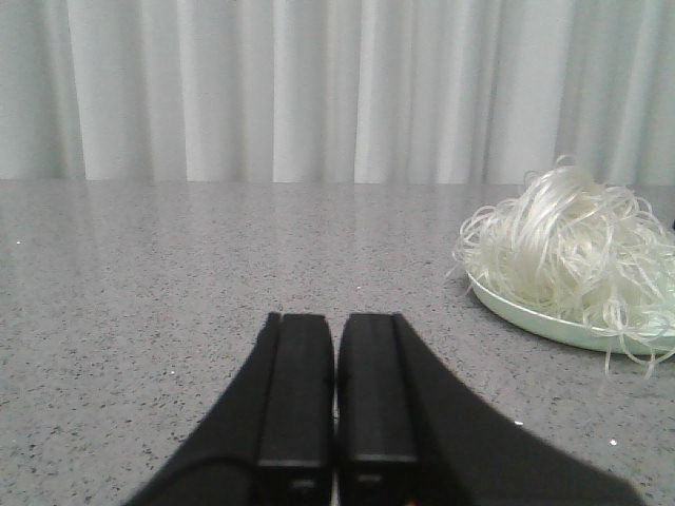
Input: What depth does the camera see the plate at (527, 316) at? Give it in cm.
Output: 34.0 centimeters.
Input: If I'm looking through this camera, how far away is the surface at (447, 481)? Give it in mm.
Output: 65 millimeters.
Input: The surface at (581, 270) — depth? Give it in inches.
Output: 13.5 inches.
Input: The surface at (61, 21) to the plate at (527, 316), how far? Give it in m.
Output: 0.750 meters.
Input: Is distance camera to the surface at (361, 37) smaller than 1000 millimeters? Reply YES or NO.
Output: YES.
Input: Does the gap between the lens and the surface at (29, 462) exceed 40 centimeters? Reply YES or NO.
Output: NO.
